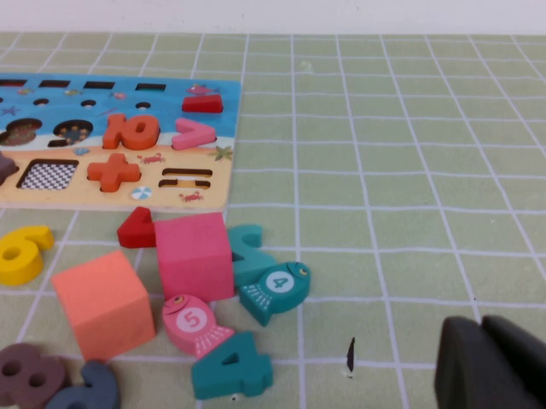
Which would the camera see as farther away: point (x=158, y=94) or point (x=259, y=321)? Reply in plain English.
The farther one is point (x=158, y=94).
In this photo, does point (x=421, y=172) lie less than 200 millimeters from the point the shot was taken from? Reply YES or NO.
NO
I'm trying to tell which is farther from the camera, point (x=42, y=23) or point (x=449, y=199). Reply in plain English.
The more distant is point (x=42, y=23).
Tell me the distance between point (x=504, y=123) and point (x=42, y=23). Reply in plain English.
They're about 401 millimeters apart.
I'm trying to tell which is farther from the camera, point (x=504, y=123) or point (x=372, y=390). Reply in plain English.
It's point (x=504, y=123).
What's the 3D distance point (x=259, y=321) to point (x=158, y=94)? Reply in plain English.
It's about 218 millimeters.
